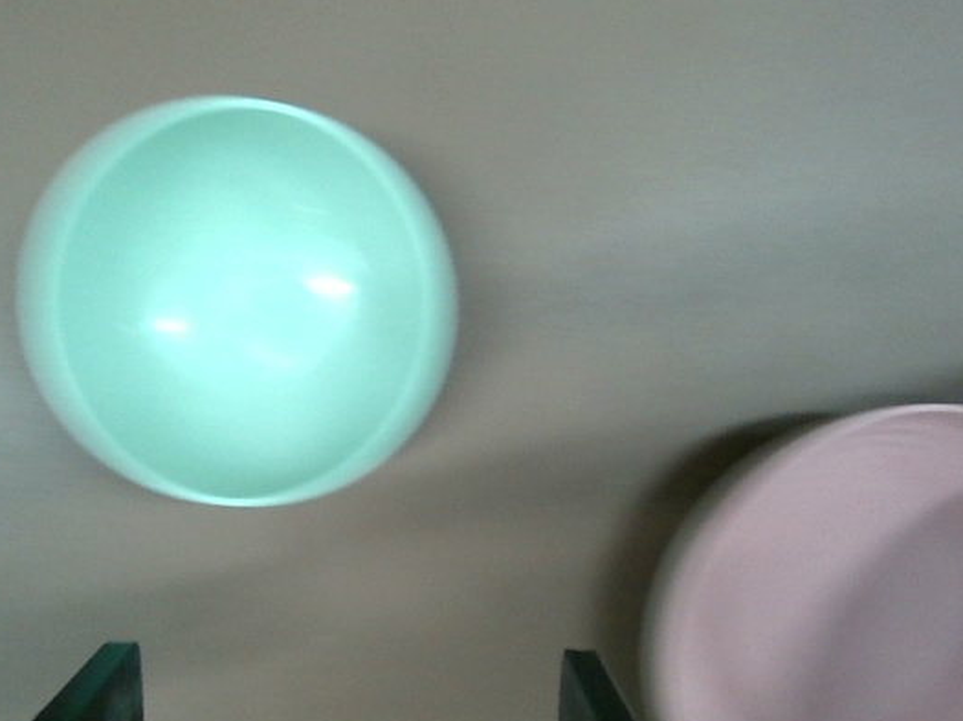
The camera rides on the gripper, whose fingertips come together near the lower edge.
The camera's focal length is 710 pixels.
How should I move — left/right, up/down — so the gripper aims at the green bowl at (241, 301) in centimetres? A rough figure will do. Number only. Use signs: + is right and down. [-5, -10]
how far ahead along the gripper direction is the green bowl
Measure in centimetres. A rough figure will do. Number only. 12
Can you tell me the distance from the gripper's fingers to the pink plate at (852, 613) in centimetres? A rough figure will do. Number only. 25
